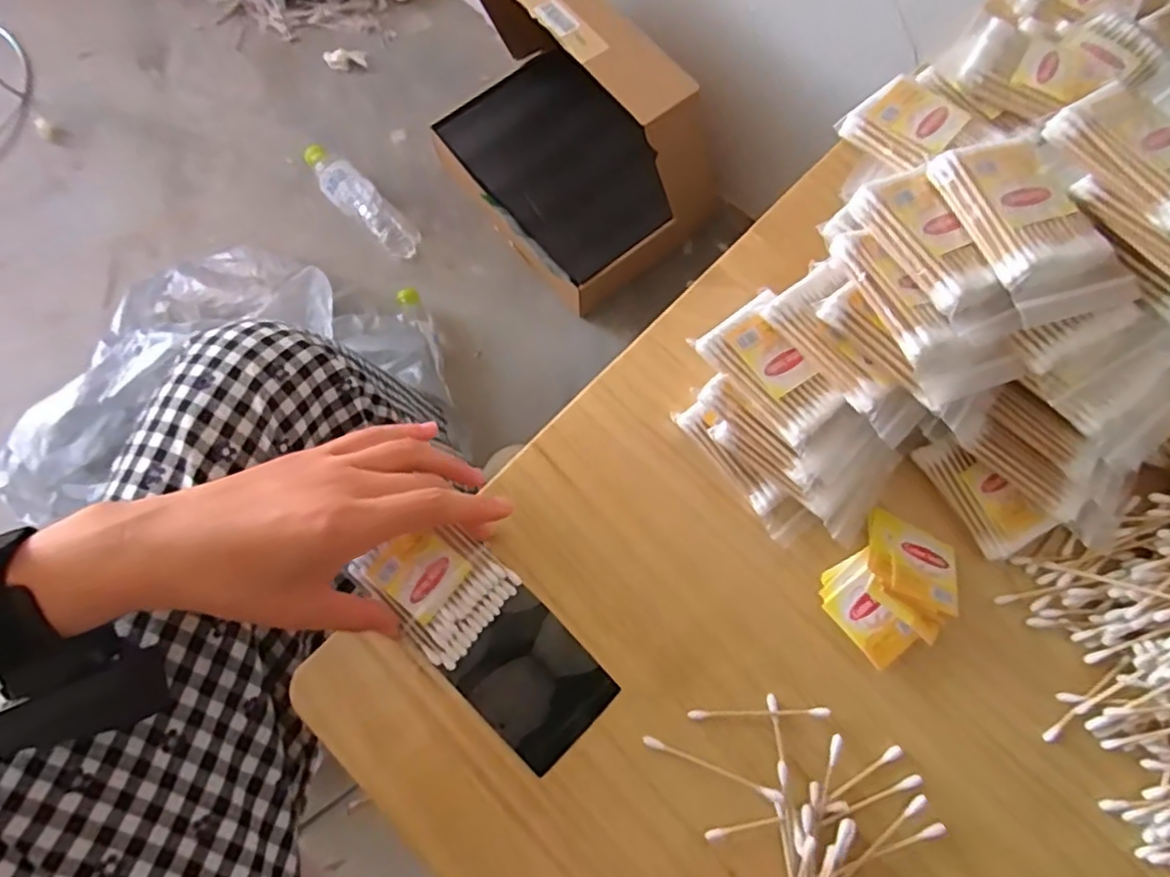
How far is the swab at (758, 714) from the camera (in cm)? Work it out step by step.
Endpoints: (686, 716), (831, 712)
True size ≈ 7.5 cm
Size in the image = sqrt((831 - 686)^2 + (716 - 712)^2) = 145 px
Focal length ≈ 660 px
Distance = focal length * true size / size in the image = 660 * 7.5 / 145 = 34.1 cm
